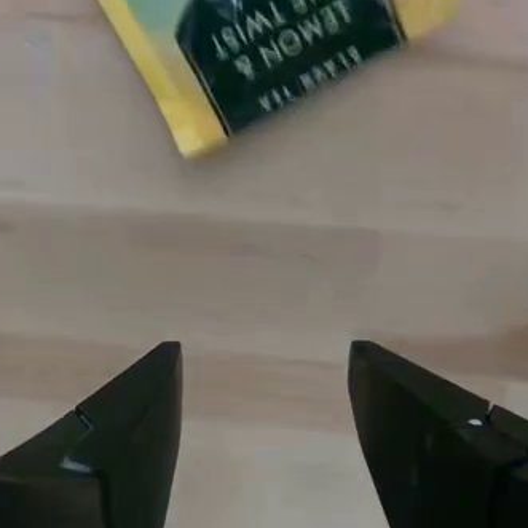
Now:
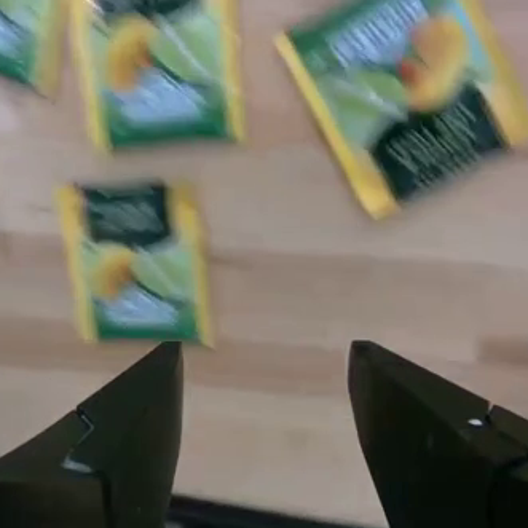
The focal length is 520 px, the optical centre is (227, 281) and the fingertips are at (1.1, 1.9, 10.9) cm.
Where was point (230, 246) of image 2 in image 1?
out of view
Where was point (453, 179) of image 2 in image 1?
[317, 94]
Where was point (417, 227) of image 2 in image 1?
[261, 171]
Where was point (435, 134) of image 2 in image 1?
[291, 19]
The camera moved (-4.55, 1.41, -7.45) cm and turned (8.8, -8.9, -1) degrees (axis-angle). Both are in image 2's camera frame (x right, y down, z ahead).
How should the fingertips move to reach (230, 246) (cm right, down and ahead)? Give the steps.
Same point in image 1: out of view, so can't triangulate
Estimated depth ≈ 22.3 cm
Right of the camera = (x − centre x) × depth / focal length = (230 − 227) × 22.3 / 520 = 0.1 cm
Down from the camera = (y − centre y) × depth / focal length = (246 − 281) × 22.3 / 520 = -1.5 cm
From the fingertips = (right, down, depth) − fingertips = (0.1, -1.5, 22.3) − (1.1, 1.9, 10.9) = (-1.0, -3.4, 11.4) cm
Between the fingers? no
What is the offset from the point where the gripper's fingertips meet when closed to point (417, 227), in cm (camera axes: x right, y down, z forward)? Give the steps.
Same point in image 1: (261, 171)
Lens distortion: small
Without the rotation = (261, 171) rotated by (-8.8, 8.9, 1) degrees = (343, 252)
Disparity in x = 343 − 417 = -74 px
Pixels from centre = 343 − 227 = 116 px
Depth = (focal length × move right − pixels from centre × move ahead) / disparity = (520 × (-4.55) − 116 × (-7.45)) / (-74) = (-2366 − (-864.2)) / (-74) = -1501.8 / (-74) = 20.3 cm
Right of the camera = (x − centre x) × depth / focal length = (417 − 227) × 20.3 / 520 = 7.4 cm
Down from the camera = (y − centre y) × depth / focal length = (227 − 281) × 20.3 / 520 = -2.1 cm
From the fingertips = (right, down, depth) − fingertips = (7.4, -2.1, 20.3) − (1.1, 1.9, 10.9) = (6.3, -4.0, 9.4) cm
Between the fingers? no
